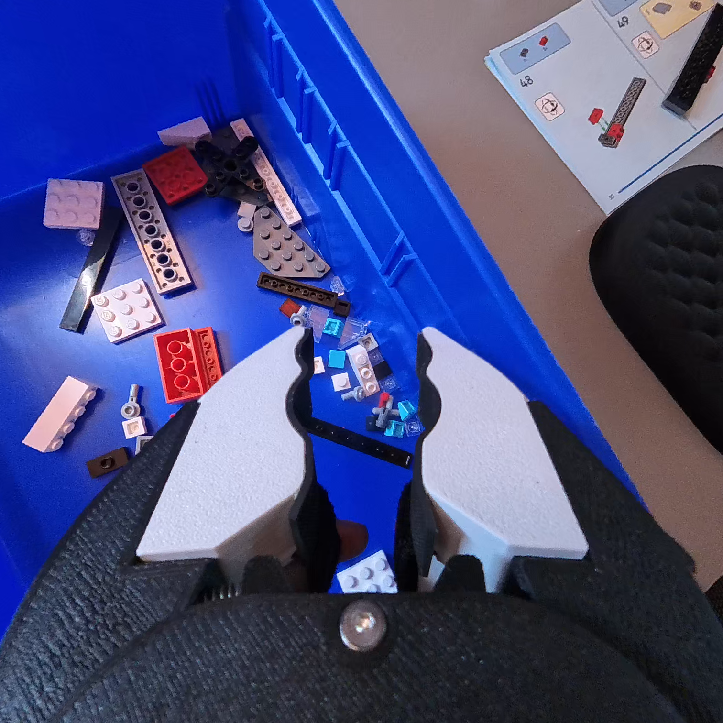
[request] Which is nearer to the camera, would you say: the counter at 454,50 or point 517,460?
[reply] point 517,460
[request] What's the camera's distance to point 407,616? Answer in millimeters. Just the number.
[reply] 50
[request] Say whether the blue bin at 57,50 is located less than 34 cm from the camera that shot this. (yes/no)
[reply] yes
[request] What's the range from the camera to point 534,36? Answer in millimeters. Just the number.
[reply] 249
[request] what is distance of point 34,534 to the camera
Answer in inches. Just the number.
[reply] 6.5
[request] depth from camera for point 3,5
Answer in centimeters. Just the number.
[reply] 13.1
